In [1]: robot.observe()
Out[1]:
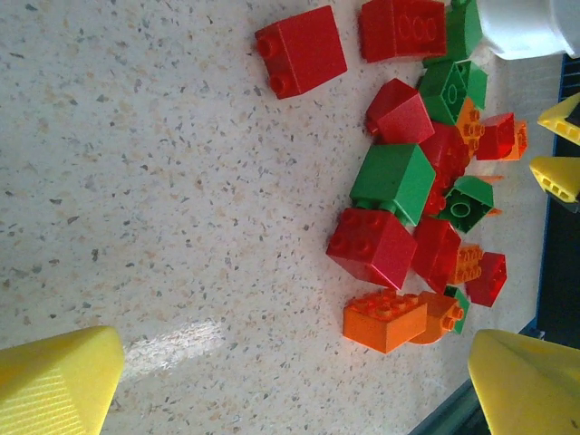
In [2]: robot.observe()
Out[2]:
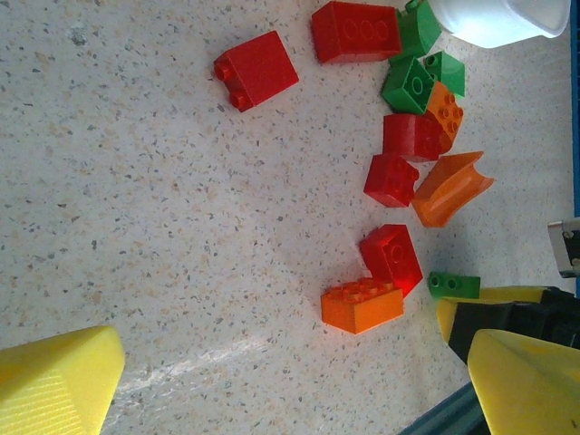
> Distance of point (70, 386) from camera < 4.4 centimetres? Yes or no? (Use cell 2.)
no
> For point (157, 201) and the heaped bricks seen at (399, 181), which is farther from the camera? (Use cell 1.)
the heaped bricks seen at (399, 181)
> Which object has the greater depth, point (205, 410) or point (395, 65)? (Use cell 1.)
point (395, 65)
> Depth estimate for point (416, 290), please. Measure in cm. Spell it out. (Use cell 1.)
twenty-eight centimetres
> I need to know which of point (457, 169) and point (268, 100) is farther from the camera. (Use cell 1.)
point (457, 169)
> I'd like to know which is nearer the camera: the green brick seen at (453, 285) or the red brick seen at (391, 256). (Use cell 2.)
the red brick
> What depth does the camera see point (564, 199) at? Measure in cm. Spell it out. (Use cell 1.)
thirty-eight centimetres
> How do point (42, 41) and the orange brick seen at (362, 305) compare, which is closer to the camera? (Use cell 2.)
point (42, 41)
